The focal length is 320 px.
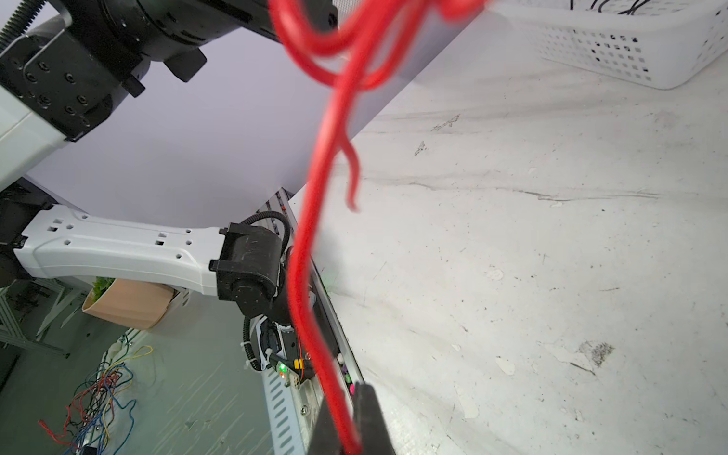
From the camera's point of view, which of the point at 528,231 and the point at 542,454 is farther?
the point at 528,231

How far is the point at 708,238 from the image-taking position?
0.875 feet

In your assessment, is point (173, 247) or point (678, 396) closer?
point (678, 396)

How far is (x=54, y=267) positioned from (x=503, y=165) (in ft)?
1.695

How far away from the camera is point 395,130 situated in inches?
22.92

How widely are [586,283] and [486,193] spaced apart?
0.144m

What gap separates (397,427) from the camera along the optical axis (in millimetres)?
315

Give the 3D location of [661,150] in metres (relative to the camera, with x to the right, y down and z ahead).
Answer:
(0.278, -0.068, 0.319)

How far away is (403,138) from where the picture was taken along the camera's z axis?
1.826 ft

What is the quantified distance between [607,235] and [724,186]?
0.086 metres

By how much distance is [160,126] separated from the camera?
1.806 feet

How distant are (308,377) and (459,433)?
0.186 metres

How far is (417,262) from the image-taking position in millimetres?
404

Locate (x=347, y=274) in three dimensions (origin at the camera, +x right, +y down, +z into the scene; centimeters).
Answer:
(-2.5, 6.1, 45.7)

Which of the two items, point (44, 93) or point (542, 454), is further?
point (542, 454)

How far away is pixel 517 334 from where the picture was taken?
30.3 cm

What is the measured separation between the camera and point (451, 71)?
582 millimetres
